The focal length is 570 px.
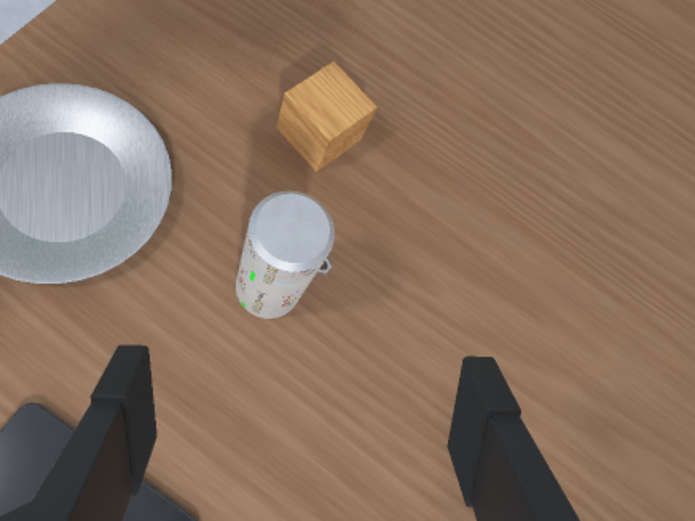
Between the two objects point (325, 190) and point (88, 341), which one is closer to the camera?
point (88, 341)

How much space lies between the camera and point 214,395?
42.5 centimetres

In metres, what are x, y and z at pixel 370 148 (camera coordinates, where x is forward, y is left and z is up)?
(0.530, -0.020, 0.103)

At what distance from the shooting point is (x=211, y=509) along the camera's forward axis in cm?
40.0

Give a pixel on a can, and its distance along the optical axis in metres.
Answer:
[282, 252], 0.333 metres

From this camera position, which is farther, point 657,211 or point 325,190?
point 657,211

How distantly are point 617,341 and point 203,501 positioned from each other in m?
0.38

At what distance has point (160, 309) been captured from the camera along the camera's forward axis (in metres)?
0.43

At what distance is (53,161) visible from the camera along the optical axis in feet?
1.47

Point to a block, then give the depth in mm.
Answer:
[324,115], 464 mm

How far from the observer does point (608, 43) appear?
2.121ft

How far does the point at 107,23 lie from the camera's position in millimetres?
505

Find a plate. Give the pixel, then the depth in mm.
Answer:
[54, 184], 442 mm

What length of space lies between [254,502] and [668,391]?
370 mm

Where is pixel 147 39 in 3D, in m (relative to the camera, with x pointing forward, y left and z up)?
(0.510, 0.185, 0.205)

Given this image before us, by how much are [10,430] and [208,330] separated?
6.04 inches

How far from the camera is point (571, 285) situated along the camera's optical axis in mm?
535

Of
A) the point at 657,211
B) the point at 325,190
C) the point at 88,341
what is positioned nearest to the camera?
the point at 88,341

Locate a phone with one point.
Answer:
[27, 464]

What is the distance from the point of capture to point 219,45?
52.6cm

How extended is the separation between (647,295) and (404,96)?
29.3cm
